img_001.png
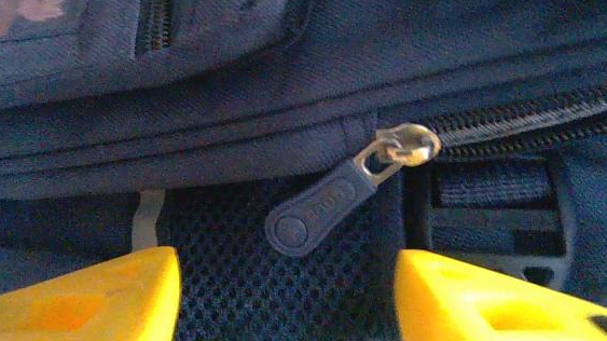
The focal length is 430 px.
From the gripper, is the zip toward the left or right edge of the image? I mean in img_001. right
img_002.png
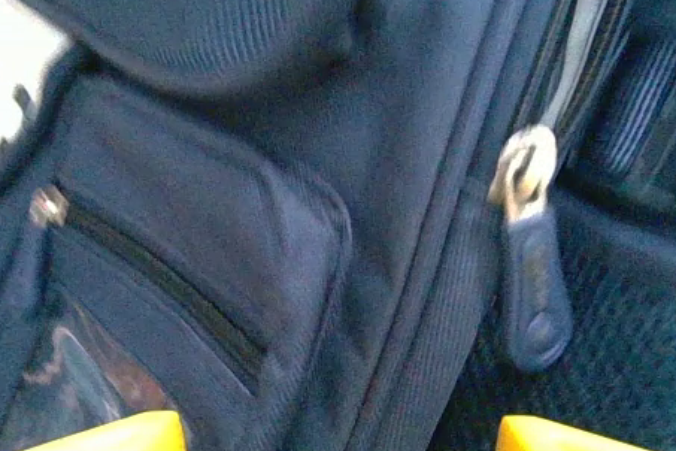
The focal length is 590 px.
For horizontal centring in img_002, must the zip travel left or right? right
